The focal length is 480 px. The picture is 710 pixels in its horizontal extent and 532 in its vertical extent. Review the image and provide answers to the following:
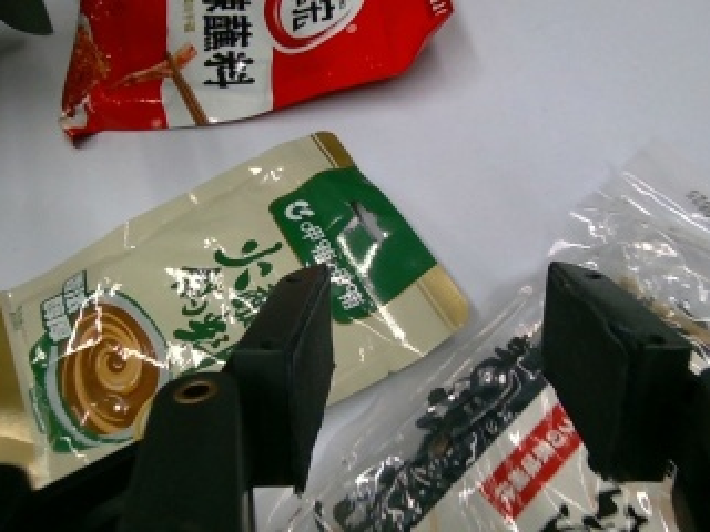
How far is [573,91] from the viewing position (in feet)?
0.772

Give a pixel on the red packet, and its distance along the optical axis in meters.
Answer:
[249,49], 0.276 meters

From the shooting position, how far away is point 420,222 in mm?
217

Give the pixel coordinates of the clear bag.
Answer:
(691,291)

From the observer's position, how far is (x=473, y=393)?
16.3 centimetres

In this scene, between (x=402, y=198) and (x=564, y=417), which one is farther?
(x=402, y=198)

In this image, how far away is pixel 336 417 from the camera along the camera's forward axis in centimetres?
18.7

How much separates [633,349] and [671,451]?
1.7cm

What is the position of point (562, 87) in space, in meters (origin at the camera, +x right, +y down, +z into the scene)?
(0.106, -0.092, 0.238)

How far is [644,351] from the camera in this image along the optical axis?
6.2cm

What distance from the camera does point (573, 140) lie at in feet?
0.733

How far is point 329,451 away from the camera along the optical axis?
18.3 centimetres

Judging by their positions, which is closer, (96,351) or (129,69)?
(96,351)

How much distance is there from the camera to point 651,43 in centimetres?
24.1

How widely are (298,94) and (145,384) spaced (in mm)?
156

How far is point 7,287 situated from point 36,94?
12.3cm

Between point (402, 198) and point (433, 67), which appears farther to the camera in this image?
point (433, 67)

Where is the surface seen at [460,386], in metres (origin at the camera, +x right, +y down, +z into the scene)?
(0.037, 0.042, 0.167)

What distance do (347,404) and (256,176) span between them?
11.9cm
